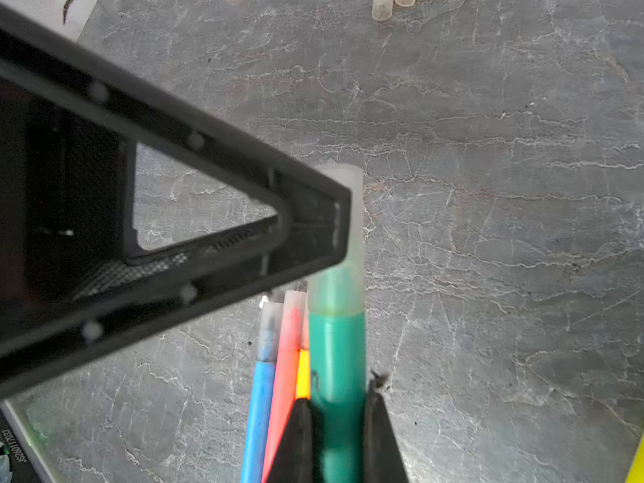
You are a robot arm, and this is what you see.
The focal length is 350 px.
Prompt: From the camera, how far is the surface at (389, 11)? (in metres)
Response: 0.251 metres.

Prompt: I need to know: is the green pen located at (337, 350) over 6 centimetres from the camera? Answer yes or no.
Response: Yes.

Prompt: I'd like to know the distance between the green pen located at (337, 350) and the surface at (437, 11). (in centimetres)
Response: 24.5 centimetres.

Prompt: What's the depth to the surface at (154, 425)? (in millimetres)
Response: 282 millimetres.

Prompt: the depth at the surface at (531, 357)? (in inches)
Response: 7.0 inches.

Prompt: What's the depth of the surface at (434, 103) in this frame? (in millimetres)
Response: 226 millimetres.

